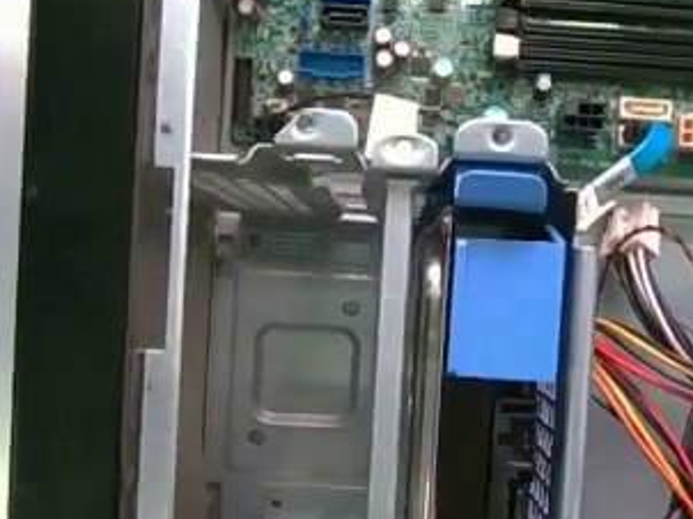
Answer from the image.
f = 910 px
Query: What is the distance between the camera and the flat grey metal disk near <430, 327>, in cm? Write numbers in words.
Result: seventeen centimetres
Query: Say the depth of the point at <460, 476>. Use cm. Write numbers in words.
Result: seventeen centimetres
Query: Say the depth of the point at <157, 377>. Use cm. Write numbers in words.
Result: sixteen centimetres
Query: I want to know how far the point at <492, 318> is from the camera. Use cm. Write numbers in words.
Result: seventeen centimetres
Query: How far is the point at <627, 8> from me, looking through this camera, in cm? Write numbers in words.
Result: thirty centimetres
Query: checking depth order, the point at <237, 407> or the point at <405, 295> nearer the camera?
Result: the point at <405, 295>
